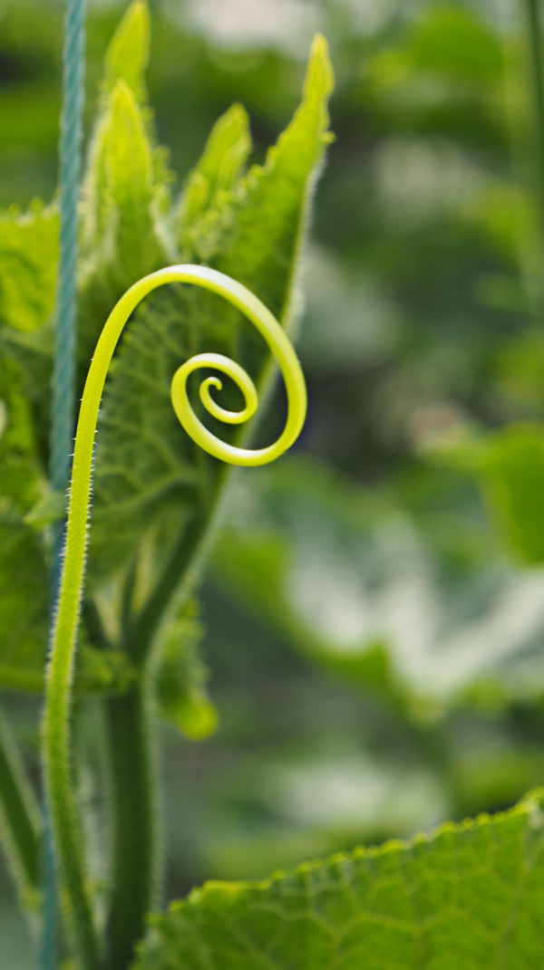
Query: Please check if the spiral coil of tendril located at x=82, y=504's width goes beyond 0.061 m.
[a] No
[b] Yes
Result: a
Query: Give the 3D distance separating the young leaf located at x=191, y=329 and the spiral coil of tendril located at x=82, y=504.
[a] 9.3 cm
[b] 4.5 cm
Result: b
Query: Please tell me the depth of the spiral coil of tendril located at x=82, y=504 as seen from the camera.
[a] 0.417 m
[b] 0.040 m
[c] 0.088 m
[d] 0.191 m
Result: d
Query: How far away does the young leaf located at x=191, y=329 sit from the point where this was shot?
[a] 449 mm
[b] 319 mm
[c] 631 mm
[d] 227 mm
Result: d
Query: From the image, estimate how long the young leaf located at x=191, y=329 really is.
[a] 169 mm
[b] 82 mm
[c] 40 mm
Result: b
